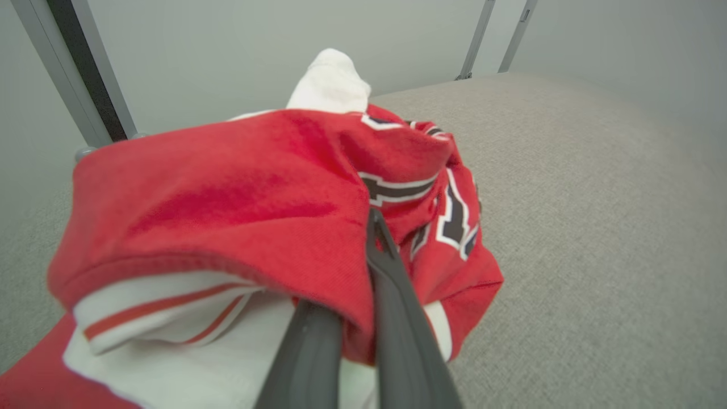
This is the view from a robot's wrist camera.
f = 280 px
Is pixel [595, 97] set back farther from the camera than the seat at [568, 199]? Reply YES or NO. YES
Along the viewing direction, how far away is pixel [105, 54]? 38.3 centimetres
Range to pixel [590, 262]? 20.8 centimetres
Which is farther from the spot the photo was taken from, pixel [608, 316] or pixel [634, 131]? Pixel [634, 131]
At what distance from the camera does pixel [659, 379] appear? 15.3 centimetres
